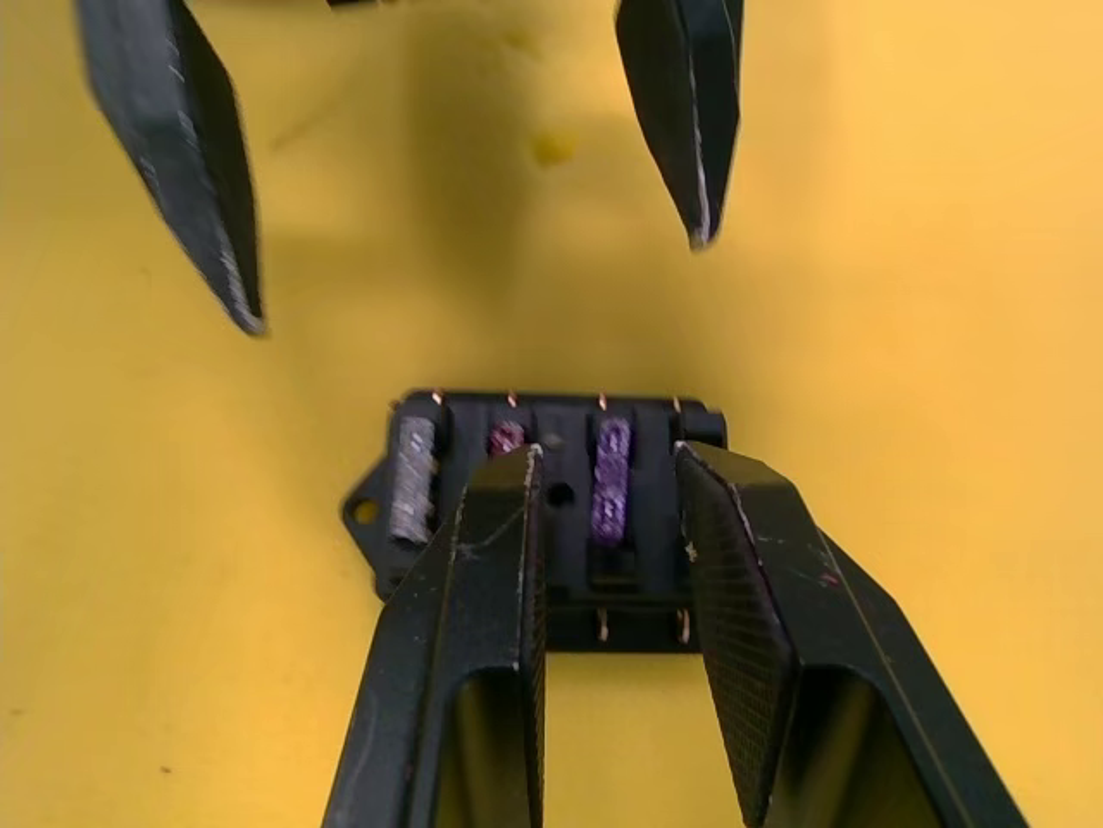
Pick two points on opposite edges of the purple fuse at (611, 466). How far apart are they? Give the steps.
Physical span ≈ 2.4 cm
Opposite edges: (607, 544), (615, 418)
Span in the image = √((615 - 607)² + (544 - 418)²) = 126 px
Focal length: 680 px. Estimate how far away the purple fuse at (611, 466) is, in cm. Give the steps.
Distance from the camera = focal length · physical span / span in the image = 680 · 2.4 / 126 = 13.0 cm
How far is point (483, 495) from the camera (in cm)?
7.6
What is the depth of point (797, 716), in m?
0.06
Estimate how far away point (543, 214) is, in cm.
15.6
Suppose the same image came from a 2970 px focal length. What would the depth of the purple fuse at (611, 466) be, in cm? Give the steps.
Distance from the camera = focal length · physical span / span in the image = 2970 · 2.4 / 126 = 56.6 cm
